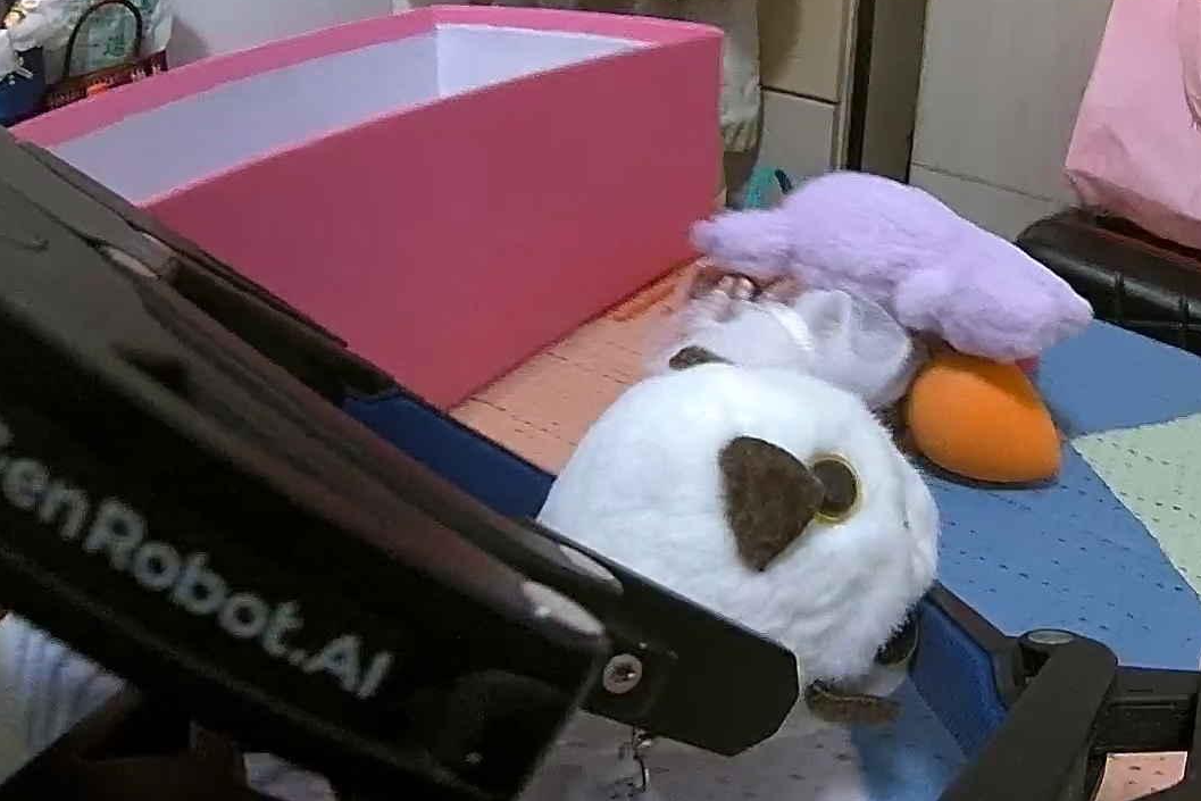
Panning which way, right or left, would bring the lilac plush through the centre of the view before it exits?
A) left B) right
B)
If a spotlight crossed the photo starting at the right edge, would it light the lilac plush before or after lighting the centre?
A) after B) before
B)
